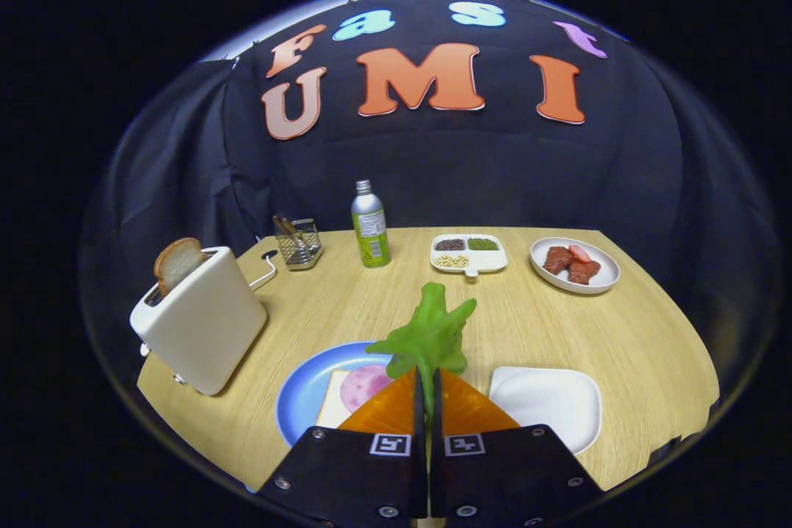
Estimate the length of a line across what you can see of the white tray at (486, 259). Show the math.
Actual size ≈ 16.8 cm
Edges: (430, 255), (506, 255)
Size in pixels = 506 - 430 = 76 px
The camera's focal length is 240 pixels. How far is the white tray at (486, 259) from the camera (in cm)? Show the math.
Depth = focal length · actual size / size in pixels = 240 · 16.8 / 76 = 53.1 cm
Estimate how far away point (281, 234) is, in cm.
46.1
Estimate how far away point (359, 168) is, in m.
0.70
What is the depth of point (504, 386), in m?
0.24
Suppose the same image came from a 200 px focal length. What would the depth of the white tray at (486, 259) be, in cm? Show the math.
Depth = focal length · actual size / size in pixels = 200 · 16.8 / 76 = 44.2 cm
